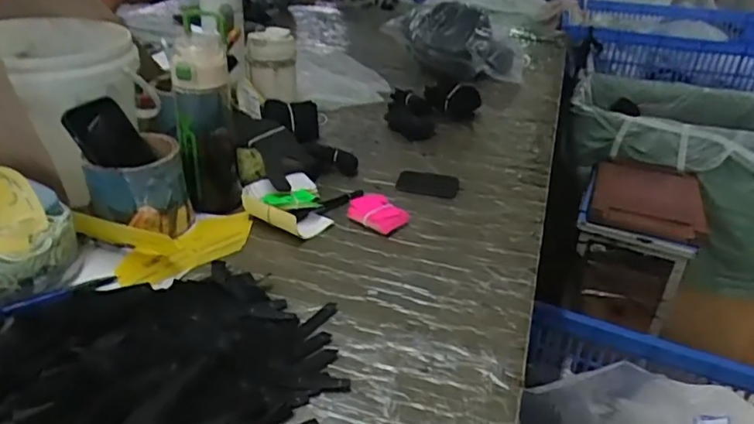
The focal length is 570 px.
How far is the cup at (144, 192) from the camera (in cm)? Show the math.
Edges: (86, 185), (186, 185)
Actual size ≈ 11.7 cm
Size in the image = 186 − 86 = 100 px
Distance = focal length × actual size / size in the image = 570 × 11.7 / 100 = 66.7 cm
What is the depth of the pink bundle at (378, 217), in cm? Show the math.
Edges: (351, 199), (404, 225)
Actual size ≈ 7.6 cm
Size in the image = √((404 − 351)² + (225 − 199)²) = 59 px
Distance = focal length × actual size / size in the image = 570 × 7.6 / 59 = 73.4 cm
